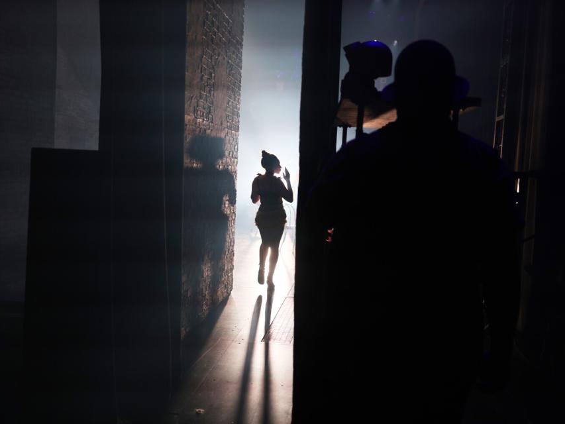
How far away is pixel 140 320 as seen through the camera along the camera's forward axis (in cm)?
316

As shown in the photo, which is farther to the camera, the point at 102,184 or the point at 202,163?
the point at 202,163

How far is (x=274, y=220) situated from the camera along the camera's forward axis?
5.78m

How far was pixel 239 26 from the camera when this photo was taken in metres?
5.78

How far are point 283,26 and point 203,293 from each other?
9523mm

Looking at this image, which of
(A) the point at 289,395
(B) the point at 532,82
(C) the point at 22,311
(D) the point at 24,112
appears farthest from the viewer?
(D) the point at 24,112

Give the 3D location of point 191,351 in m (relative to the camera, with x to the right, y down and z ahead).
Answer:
(-0.80, 1.23, 4.14)

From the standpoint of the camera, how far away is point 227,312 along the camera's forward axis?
5.32 m

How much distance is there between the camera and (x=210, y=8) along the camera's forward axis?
4478 mm

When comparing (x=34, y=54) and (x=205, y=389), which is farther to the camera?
(x=34, y=54)

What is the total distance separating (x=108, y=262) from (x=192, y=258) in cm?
143

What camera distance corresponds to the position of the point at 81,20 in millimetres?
9448

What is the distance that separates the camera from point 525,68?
4382mm

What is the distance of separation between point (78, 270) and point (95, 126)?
8.21 metres

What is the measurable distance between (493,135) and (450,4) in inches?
129

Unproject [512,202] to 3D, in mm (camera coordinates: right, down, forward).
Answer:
(661, -28, 1334)

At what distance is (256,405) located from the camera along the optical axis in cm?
325

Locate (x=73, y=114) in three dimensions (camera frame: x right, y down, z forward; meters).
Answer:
(-4.11, -1.92, 9.29)

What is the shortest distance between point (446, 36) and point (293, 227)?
7.14 m

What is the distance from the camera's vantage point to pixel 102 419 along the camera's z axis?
290 centimetres

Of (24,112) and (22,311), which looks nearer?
(22,311)

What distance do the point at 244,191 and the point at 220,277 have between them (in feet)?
53.0

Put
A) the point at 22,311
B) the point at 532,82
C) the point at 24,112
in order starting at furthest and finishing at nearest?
the point at 24,112
the point at 22,311
the point at 532,82
